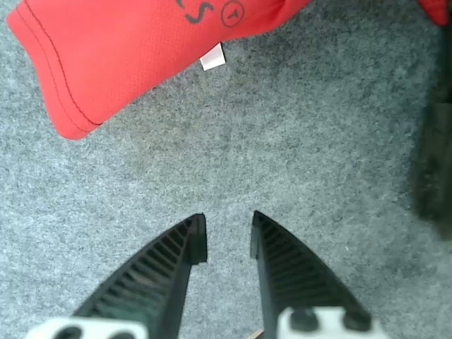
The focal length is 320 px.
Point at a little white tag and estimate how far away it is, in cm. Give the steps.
Position in the image: (212, 58)
Edges: (199, 61), (223, 52)
Span in pixels = sqrt((223 - 199)^2 + (61 - 52)^2) = 26 px
True span ≈ 1.5 cm
Depth = focal length * true span / span in pixels = 320 * 1.5 / 26 = 18.5 cm
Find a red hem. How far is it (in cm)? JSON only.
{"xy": [58, 78], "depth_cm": 15.2}
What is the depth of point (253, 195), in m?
0.222
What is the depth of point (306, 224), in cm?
22.9
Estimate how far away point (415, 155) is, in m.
0.212
